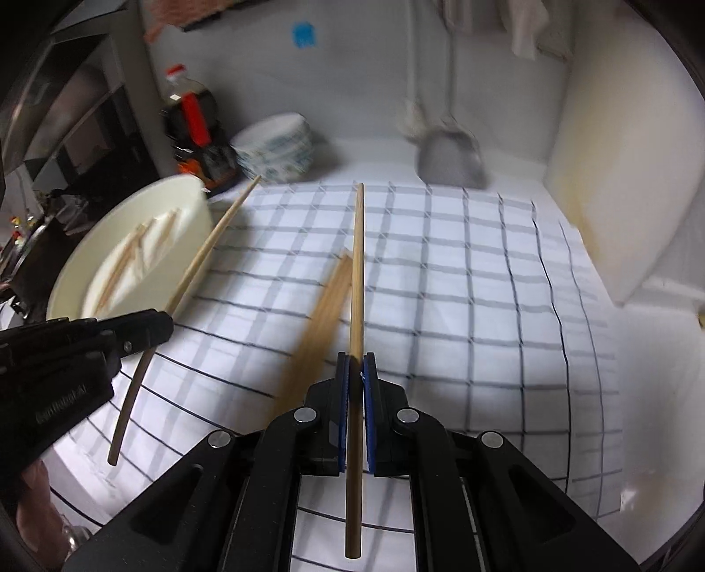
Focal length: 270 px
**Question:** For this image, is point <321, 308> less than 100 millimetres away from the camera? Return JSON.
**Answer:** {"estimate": false}

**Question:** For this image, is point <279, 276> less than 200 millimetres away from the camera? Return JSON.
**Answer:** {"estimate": false}

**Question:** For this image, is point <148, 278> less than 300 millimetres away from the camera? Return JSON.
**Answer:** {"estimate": true}

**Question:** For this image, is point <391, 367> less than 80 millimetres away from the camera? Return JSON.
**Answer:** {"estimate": false}

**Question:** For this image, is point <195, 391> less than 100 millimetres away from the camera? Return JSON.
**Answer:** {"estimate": false}

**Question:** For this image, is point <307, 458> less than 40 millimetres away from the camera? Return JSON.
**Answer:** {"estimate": false}

